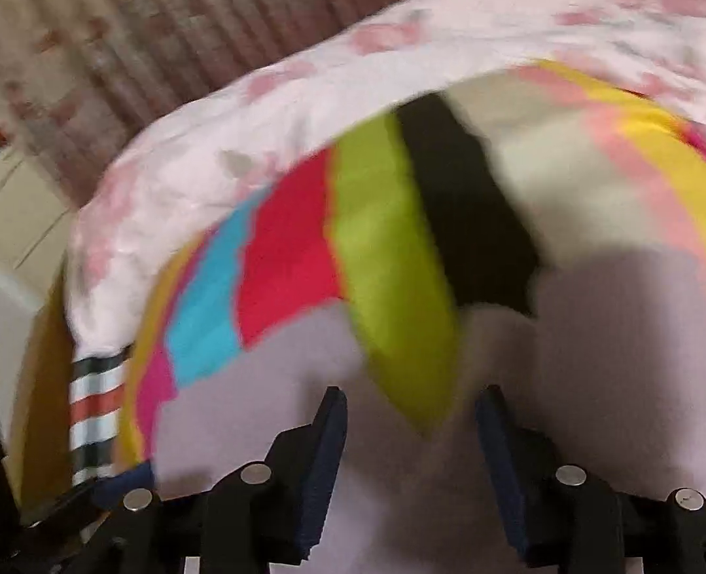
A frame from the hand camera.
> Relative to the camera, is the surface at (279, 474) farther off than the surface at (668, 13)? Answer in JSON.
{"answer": false}
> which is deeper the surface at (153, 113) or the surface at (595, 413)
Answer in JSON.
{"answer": "surface at (153, 113)"}
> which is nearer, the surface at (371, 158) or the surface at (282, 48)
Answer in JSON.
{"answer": "surface at (371, 158)"}
